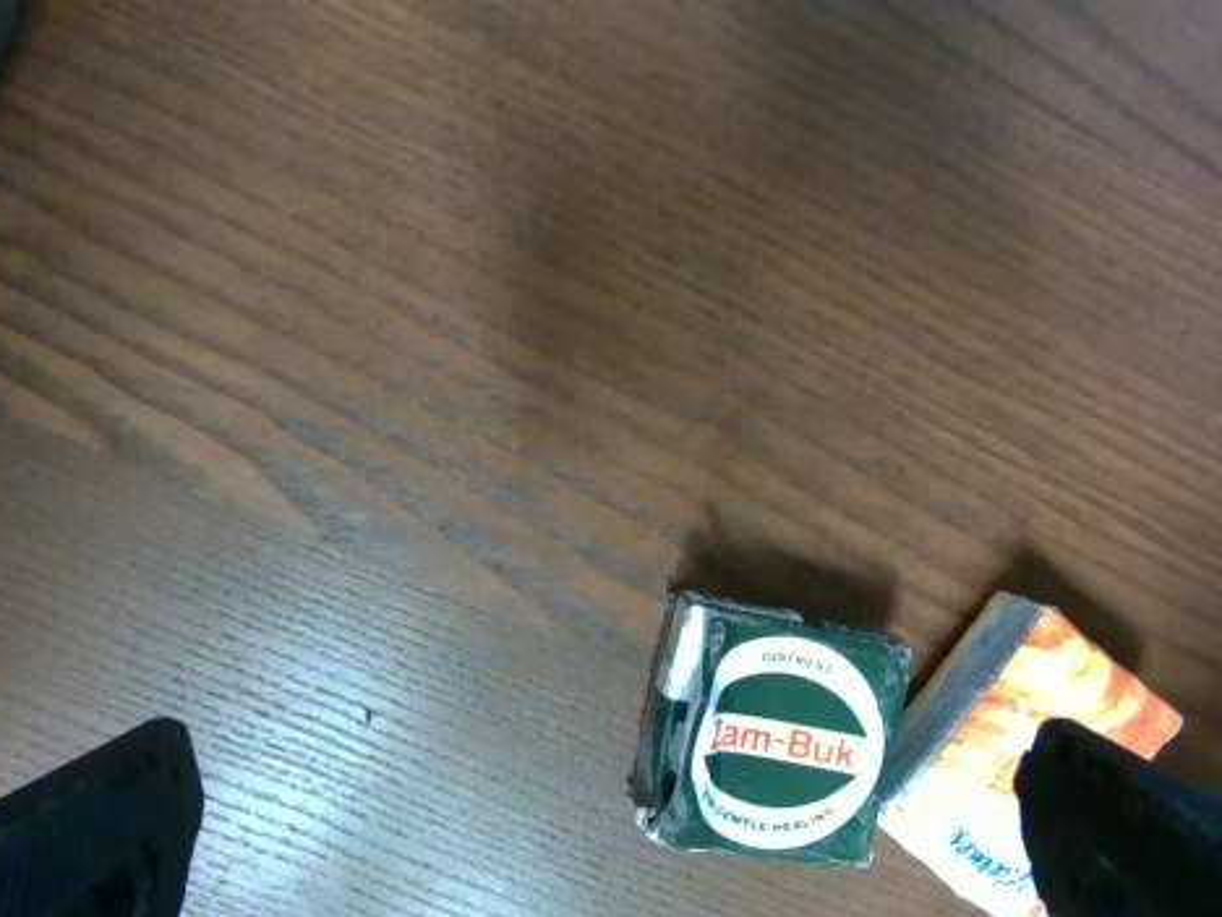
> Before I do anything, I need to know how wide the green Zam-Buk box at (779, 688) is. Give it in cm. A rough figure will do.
6
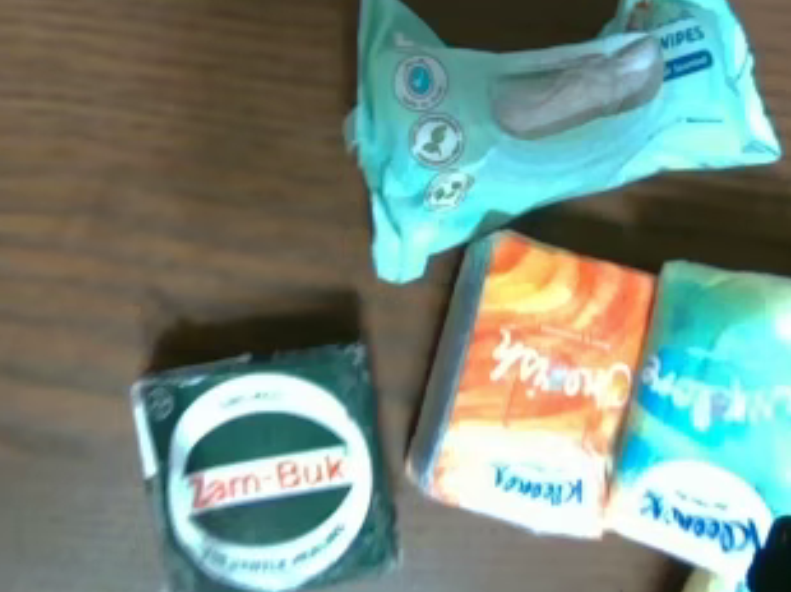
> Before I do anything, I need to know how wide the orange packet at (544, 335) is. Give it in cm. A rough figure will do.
5
